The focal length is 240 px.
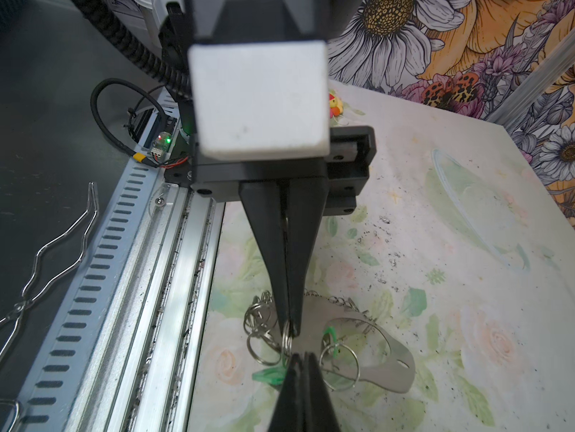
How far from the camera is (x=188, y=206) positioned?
0.327 meters

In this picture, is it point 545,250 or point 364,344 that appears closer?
point 364,344

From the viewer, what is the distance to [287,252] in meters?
0.128

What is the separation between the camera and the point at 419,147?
50.8 cm

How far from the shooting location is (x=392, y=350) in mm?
269

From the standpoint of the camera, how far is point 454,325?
30.1 cm

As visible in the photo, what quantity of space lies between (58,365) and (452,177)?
0.630 meters

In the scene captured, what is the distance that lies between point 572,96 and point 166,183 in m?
0.893

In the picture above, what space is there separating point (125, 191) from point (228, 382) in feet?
0.803

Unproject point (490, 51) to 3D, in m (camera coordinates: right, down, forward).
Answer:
(0.498, -0.373, 0.572)

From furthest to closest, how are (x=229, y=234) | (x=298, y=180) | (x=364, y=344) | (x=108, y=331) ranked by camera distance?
(x=229, y=234), (x=364, y=344), (x=108, y=331), (x=298, y=180)

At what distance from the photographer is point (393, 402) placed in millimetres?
241

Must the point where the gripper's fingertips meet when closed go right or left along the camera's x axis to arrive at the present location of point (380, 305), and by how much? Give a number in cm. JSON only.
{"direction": "right", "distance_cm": 11.1}

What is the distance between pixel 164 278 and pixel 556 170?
0.857 meters

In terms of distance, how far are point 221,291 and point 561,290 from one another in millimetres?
550

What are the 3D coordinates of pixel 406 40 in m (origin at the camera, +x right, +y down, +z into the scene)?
(0.285, -0.387, 0.570)

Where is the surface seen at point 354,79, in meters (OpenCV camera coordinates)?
(0.179, -0.333, 0.636)

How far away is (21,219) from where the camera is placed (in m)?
0.274

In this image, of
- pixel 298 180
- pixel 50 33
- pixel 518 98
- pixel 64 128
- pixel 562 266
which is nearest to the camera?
pixel 298 180

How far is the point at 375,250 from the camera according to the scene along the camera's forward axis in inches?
13.42

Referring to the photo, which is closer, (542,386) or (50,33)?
(542,386)

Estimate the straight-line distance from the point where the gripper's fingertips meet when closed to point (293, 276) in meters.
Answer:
0.041

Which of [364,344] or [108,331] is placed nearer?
[108,331]

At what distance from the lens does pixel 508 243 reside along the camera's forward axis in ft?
1.340

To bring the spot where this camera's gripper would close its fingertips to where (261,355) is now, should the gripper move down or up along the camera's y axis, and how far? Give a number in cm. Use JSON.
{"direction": "down", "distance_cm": 7.9}

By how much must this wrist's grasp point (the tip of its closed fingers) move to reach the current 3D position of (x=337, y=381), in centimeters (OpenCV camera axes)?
(4.5, 10.6, 15.0)

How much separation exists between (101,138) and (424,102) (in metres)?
0.750
